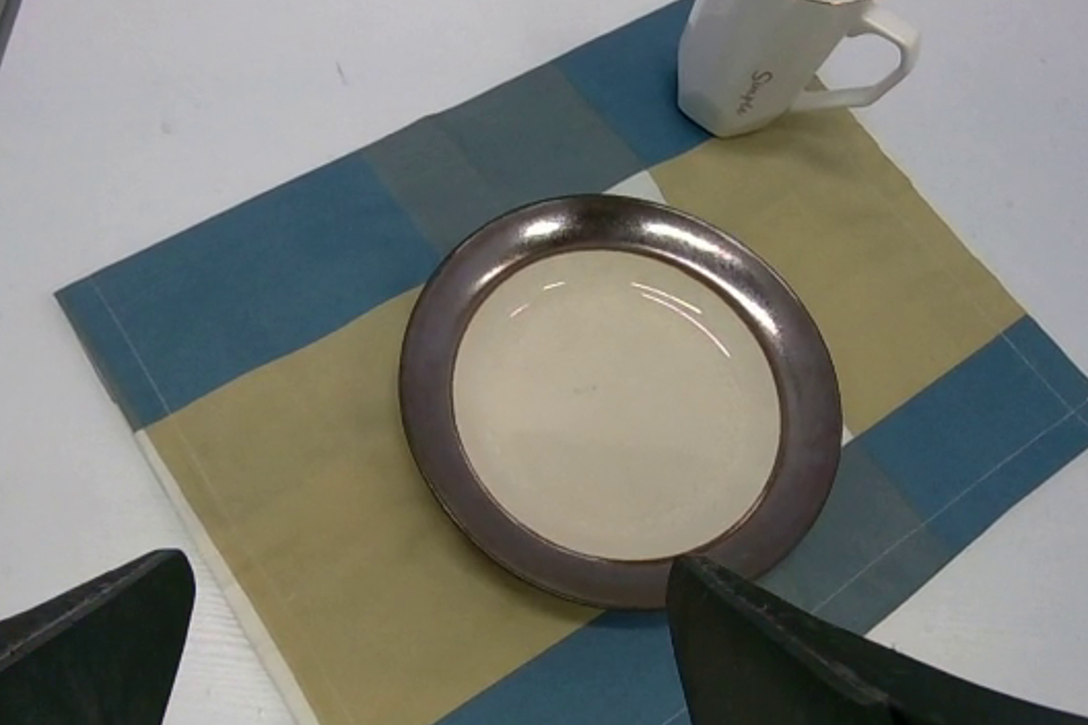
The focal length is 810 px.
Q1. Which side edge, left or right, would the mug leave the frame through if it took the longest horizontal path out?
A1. Left.

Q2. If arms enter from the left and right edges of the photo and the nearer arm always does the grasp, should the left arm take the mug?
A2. No.

